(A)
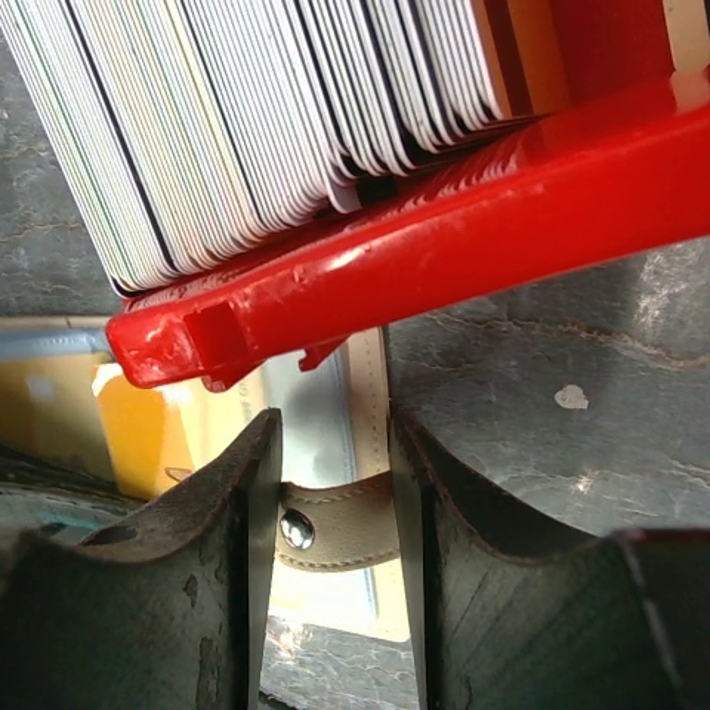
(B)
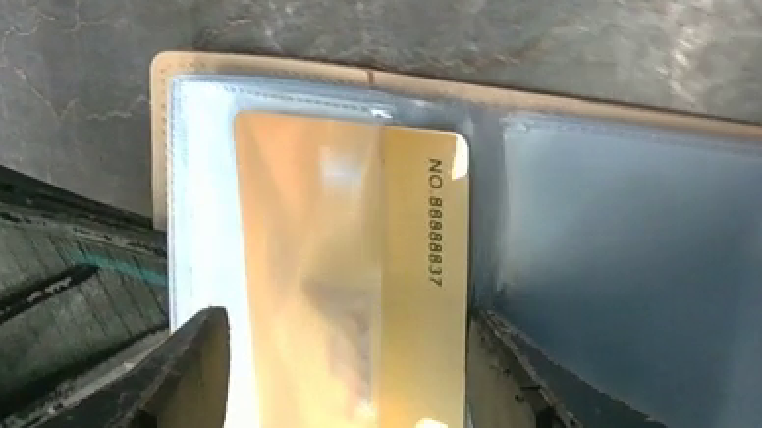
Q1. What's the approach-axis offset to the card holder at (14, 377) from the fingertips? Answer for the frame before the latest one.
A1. 1.7 in

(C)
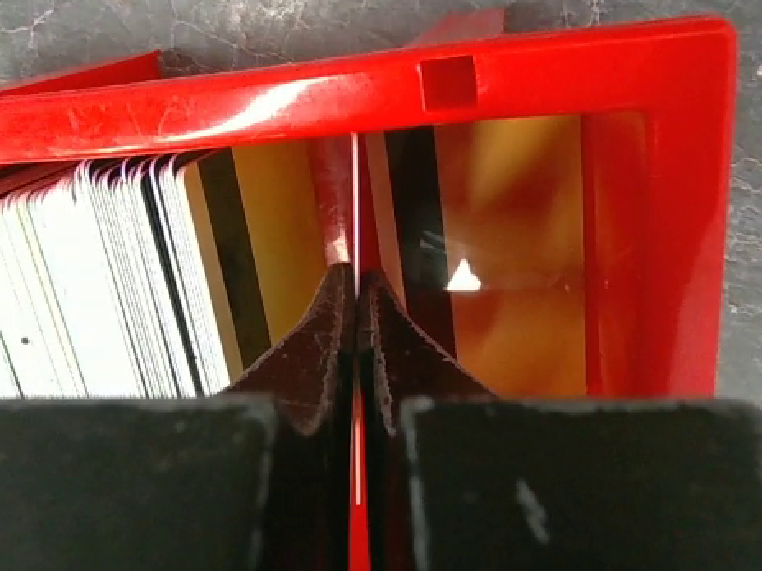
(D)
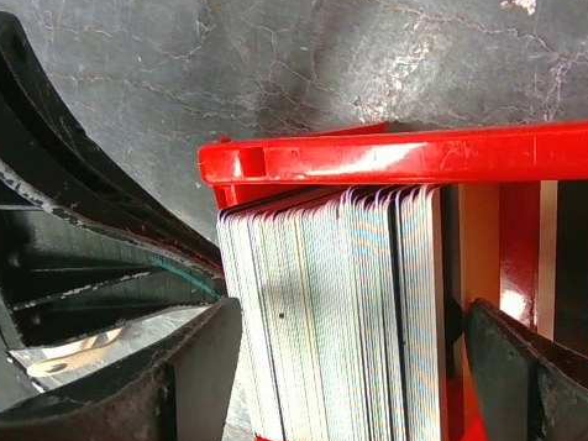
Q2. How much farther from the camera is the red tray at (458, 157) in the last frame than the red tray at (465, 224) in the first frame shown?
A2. 1.8 in

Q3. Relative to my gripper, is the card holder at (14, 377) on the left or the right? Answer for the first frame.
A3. left

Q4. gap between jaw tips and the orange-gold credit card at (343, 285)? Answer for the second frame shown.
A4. 0.5 in

